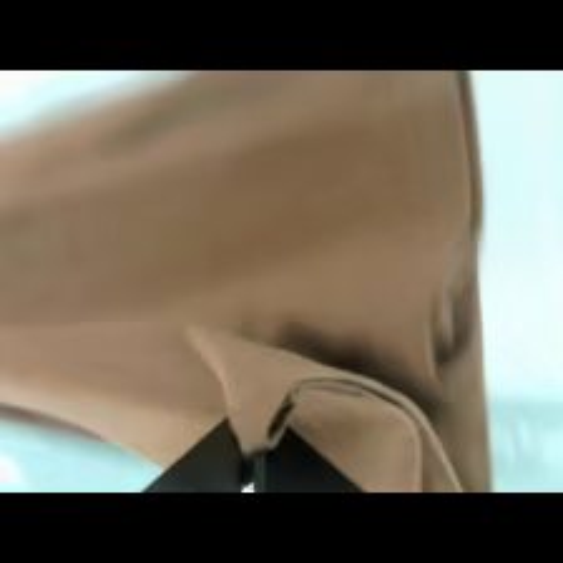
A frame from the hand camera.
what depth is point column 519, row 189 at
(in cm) 19.0 cm
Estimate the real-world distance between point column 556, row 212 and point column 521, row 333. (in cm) 4.4 cm
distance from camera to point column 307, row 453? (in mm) 154 mm
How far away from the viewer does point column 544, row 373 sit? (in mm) 205 mm
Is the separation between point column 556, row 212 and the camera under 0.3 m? yep
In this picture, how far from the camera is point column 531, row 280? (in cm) 19.7 cm
